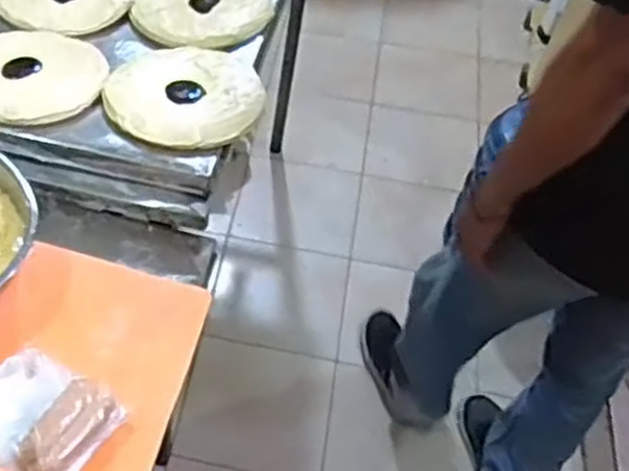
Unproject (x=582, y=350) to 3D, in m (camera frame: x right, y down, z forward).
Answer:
(0.399, 0.181, 1.252)

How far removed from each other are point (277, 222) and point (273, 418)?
0.55 m

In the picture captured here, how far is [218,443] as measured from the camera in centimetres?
148.5

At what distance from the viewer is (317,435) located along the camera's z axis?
154.9 cm

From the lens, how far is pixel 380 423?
1588mm

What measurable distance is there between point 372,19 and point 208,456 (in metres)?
1.56

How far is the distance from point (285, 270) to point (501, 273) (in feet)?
2.72

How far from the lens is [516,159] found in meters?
0.92

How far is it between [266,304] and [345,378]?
0.26 metres

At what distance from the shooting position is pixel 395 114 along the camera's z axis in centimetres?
209.7

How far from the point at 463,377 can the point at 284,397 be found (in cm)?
40.8

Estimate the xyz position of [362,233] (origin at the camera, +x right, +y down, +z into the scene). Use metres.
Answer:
(0.105, 0.001, 1.938)

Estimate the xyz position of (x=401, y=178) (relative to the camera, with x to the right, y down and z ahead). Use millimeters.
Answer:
(203, -136, 2022)

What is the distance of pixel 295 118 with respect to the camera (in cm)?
214.6

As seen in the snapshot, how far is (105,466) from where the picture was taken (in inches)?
28.42

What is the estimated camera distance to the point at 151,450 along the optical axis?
0.74m

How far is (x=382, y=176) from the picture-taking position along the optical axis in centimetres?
202.7

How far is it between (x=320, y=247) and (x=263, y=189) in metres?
0.21

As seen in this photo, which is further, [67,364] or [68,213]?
[68,213]
